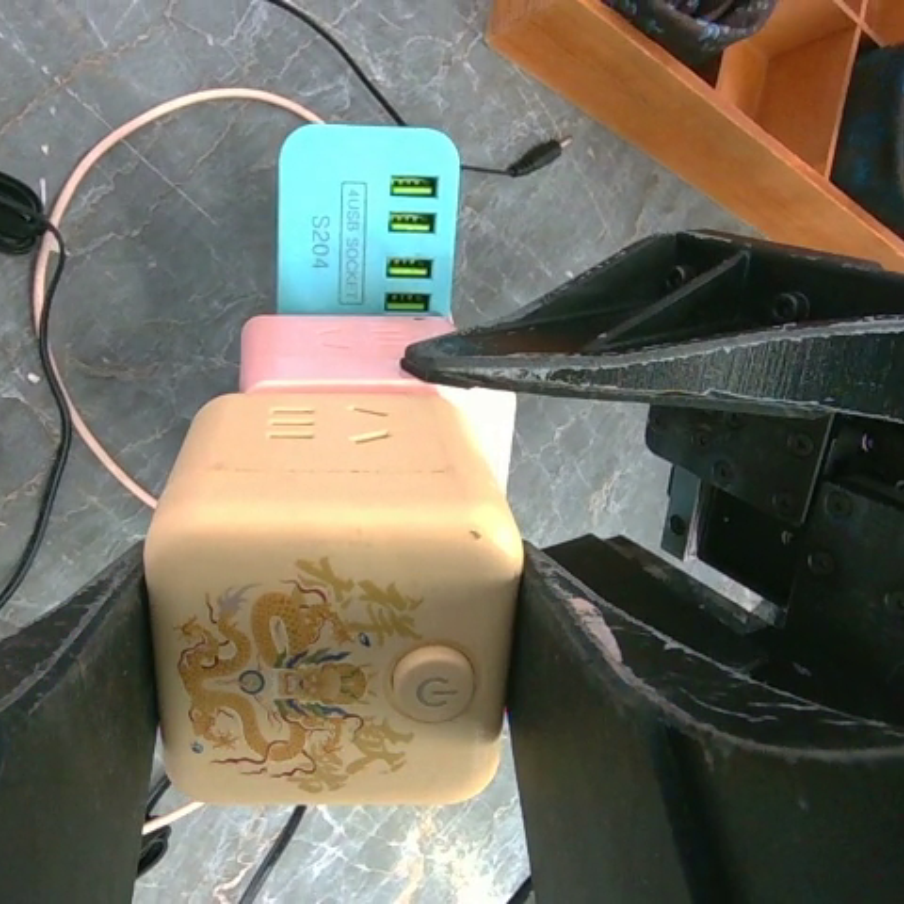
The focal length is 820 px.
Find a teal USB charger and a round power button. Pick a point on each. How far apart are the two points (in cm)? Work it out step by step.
Teal USB charger: at (368, 177), depth ~ 21.6 cm
Round power button: at (434, 677), depth ~ 12.3 cm
Gap in the image plane ~ 10.7 cm
Depth gap = 21.6 - 12.3 = 9.3 cm
Distance = sqrt(gap in the image plane**2 + depth gap**2) = sqrt(10.7**2 + 9.3**2) = 14.2 cm
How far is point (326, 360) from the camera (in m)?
0.188
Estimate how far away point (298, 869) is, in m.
0.310
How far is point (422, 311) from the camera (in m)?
0.229
